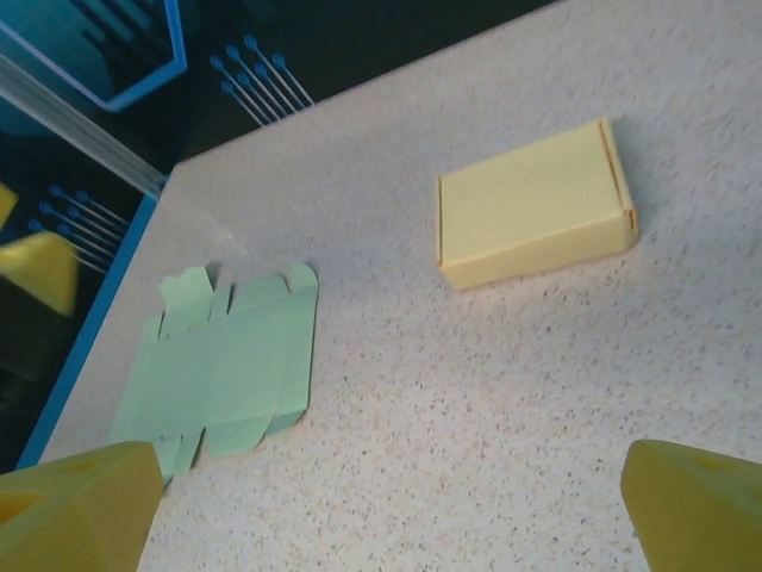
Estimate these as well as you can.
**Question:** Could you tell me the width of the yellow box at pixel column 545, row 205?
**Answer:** Around 15.0cm.

